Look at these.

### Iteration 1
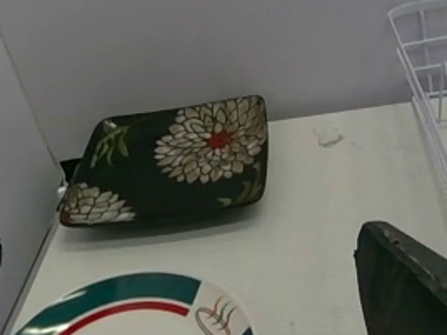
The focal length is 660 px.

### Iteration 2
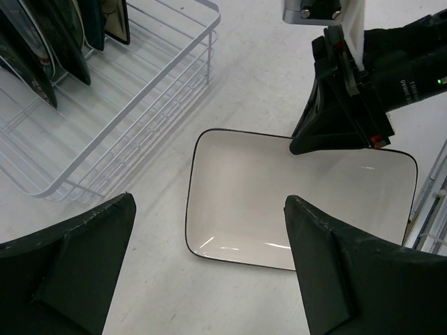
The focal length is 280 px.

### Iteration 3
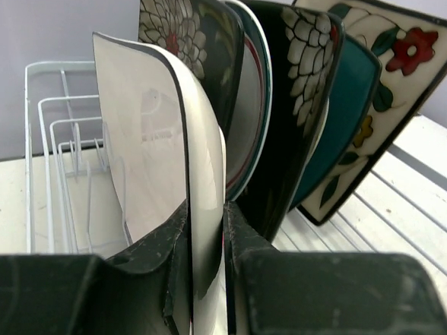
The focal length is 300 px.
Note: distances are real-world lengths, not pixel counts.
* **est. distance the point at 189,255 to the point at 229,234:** 1.7cm.
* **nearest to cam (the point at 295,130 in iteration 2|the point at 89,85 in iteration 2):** The point at 295,130 in iteration 2.
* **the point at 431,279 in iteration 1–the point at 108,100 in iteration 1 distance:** 65.0cm.
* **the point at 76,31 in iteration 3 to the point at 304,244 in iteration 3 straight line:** 33.2cm.
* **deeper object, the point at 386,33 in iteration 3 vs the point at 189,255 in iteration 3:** The point at 386,33 in iteration 3.
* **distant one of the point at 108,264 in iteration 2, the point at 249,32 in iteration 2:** The point at 249,32 in iteration 2.
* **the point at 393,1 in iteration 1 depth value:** 64.8cm.
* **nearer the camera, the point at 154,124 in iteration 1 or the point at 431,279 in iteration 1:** The point at 431,279 in iteration 1.
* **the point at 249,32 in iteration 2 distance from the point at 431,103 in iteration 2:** 30.9cm.
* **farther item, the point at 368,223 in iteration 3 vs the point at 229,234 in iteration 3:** The point at 368,223 in iteration 3.
